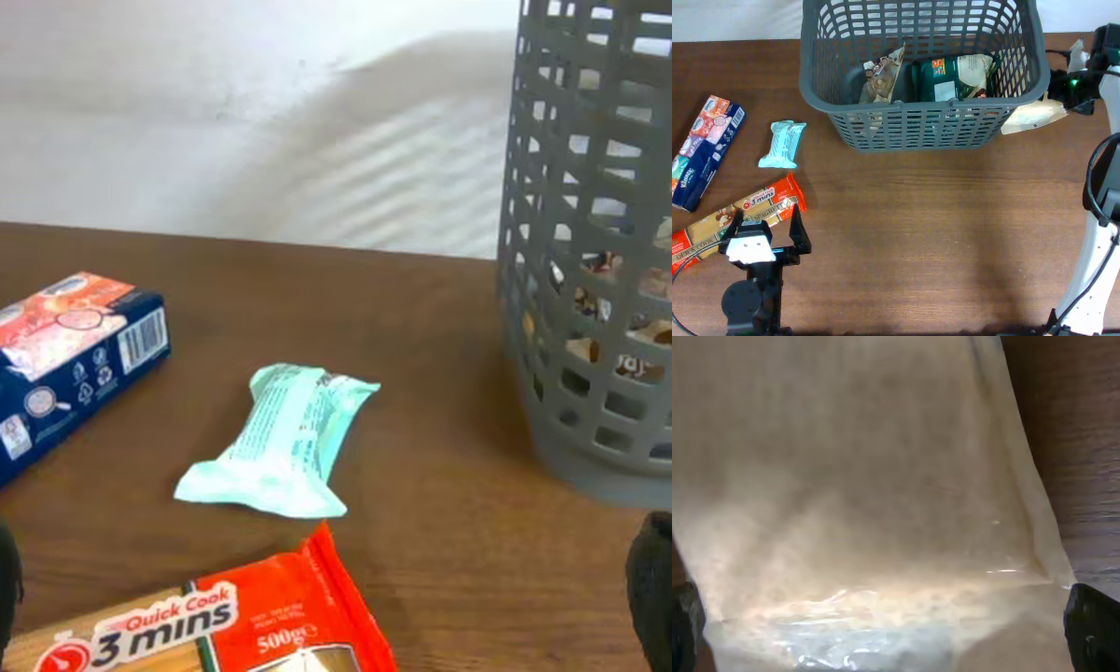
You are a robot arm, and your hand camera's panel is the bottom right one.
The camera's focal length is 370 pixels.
- gripper aim correction toward the beige translucent bag at (832, 468): Left by 1.7cm / up by 2.2cm.
- the beige translucent bag at (832, 468) depth along approach from fingertips: 3.5cm.
